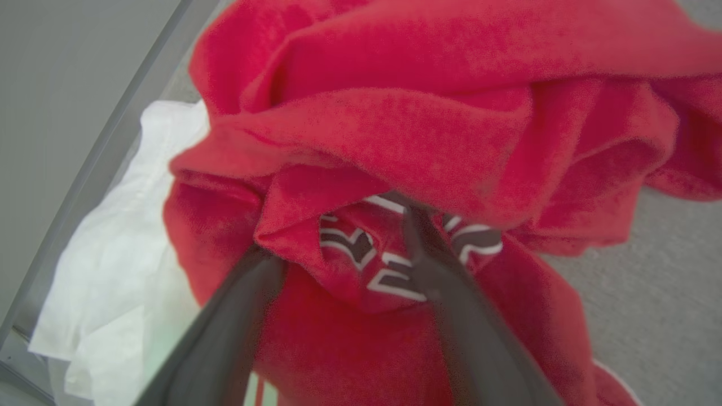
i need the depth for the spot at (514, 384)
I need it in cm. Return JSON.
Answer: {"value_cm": 5.0}
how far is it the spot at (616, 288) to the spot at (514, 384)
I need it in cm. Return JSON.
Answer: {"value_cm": 10.0}
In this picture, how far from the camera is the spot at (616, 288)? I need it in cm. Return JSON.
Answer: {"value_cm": 11.1}
